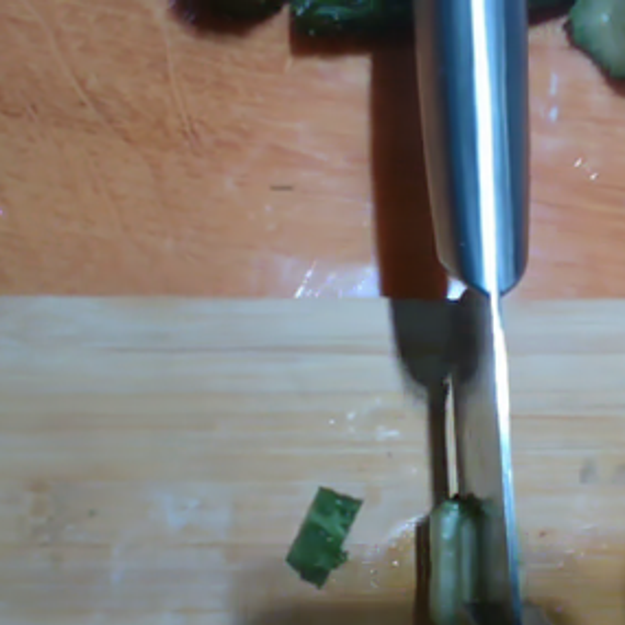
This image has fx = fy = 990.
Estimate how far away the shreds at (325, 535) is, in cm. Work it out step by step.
Real size ≈ 2.7 cm
Edges: (306, 579), (345, 493)
Size in the image = √((345 - 306)² + (579 - 493)²) = 94 px
Distance from the camera = focal length × real size / size in the image = 990 × 2.7 / 94 = 28.4 cm
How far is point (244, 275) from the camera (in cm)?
31.2
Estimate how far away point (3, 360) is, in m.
0.296
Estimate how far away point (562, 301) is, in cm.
29.4
